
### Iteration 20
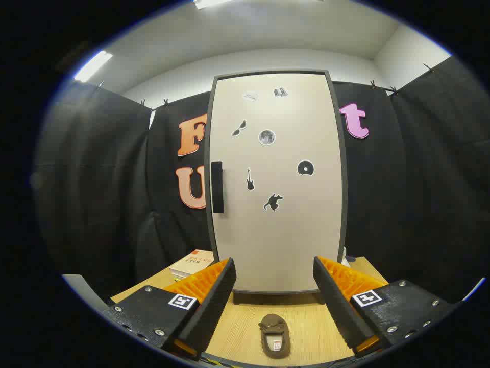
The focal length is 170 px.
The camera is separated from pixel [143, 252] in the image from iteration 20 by 103.0 centimeters.
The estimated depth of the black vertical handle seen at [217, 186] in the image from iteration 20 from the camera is 40.7 centimeters.

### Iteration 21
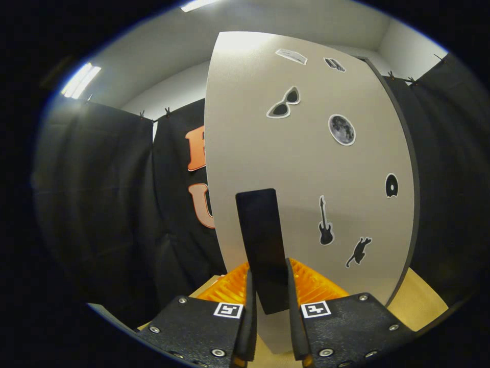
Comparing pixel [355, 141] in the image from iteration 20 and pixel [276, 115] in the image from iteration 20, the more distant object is pixel [355, 141] in the image from iteration 20.
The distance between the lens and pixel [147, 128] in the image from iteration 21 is 108.6 centimeters.
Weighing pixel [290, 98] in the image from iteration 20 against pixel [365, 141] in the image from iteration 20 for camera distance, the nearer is pixel [290, 98] in the image from iteration 20.
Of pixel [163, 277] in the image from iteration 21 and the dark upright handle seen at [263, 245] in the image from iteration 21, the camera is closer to the dark upright handle seen at [263, 245] in the image from iteration 21.
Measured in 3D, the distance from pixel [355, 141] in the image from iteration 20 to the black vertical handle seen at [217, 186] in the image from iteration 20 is 90.1 centimeters.
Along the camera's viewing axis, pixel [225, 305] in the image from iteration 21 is 6.3 centimeters out.
